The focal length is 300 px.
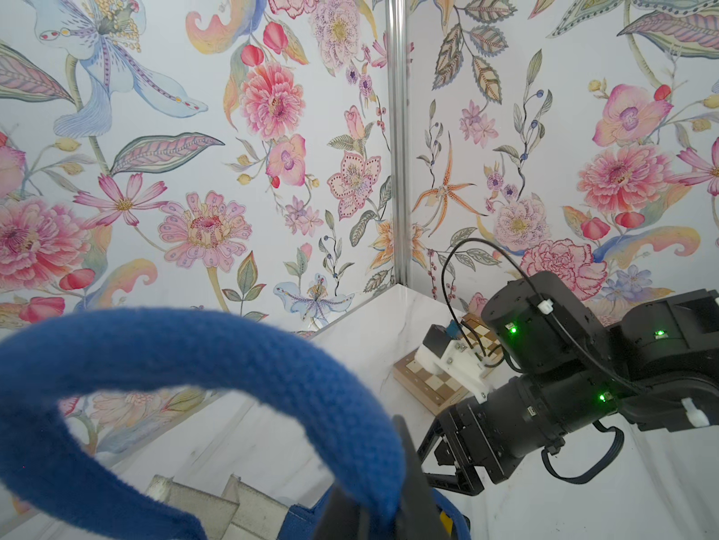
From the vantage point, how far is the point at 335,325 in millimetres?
764

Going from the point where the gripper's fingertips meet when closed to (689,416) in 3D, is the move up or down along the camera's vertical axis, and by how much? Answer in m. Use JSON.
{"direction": "down", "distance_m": 0.039}

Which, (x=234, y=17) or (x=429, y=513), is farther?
(x=234, y=17)

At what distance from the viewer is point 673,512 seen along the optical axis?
1.195 feet

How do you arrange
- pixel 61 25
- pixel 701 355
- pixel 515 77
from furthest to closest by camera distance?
pixel 515 77, pixel 61 25, pixel 701 355

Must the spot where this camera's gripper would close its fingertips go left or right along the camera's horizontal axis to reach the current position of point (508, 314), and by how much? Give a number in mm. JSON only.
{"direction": "right", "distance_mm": 116}

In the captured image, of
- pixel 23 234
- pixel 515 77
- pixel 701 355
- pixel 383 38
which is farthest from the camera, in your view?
pixel 383 38

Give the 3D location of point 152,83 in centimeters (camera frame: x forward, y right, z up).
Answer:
(46.4, -30.2, 25.7)

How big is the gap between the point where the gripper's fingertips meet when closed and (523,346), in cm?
19.2

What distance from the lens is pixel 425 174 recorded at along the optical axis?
30.26 inches

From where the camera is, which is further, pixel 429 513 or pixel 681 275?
pixel 681 275

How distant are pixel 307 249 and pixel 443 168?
380mm

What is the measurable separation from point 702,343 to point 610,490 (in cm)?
33.9

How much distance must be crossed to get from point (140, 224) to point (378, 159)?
522mm

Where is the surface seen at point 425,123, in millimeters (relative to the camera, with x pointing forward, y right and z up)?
(723, 164, 335)

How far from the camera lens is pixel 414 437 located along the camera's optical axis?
1.615 feet

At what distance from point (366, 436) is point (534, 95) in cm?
65.8

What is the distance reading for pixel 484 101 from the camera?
1.970ft

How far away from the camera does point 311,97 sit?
62.2 cm

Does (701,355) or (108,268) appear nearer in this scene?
(701,355)

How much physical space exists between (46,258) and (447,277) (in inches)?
30.51

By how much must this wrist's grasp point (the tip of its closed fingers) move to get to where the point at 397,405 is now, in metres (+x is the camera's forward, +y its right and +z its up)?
(0.451, 0.064, -0.179)

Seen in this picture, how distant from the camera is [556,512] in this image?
382 mm

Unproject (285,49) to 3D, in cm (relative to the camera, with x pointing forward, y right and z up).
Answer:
(56.6, -13.6, 38.4)

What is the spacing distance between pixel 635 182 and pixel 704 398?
43.1 cm

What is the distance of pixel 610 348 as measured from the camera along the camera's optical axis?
227 mm

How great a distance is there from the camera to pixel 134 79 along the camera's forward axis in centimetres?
45.0
